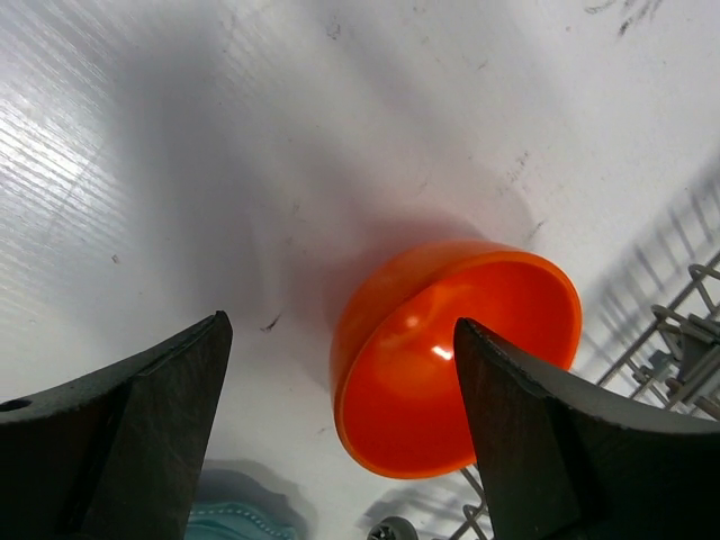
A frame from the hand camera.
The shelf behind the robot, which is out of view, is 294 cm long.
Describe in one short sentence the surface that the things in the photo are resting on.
They are resting on a flat, whitish surface.
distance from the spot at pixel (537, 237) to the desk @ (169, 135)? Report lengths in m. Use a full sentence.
In the real scene, the spot at pixel (537, 237) and the desk @ (169, 135) are separated by 0.183 m, point to point.
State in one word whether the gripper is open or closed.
Open
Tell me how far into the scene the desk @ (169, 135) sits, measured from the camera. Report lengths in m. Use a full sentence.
From the viewpoint of this photo, the desk @ (169, 135) is 0.152 m away.
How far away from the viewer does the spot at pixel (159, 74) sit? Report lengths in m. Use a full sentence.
Measured from the camera, the spot at pixel (159, 74) is 0.142 m away.
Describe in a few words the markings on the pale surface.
Small dark scuffs and specks
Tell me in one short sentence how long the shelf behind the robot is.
The shelf behind the robot is 294 cm long.
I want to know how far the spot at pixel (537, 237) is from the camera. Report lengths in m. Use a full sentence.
In this image, the depth of the spot at pixel (537, 237) is roughly 0.234 m.
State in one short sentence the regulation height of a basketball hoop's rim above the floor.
A regulation basketball rim is 10 feet (about 3.05 m) above the floor.
